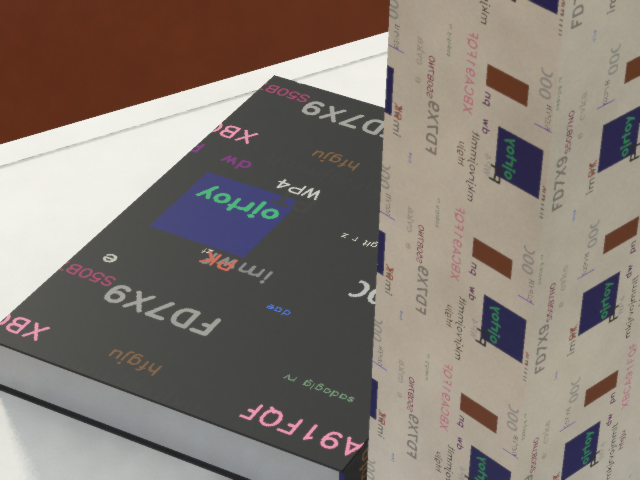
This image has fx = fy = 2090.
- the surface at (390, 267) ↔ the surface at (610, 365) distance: 6.8 cm
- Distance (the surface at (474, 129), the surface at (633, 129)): 4.2 cm
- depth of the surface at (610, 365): 58.9 cm
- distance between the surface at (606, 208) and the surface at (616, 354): 5.7 cm
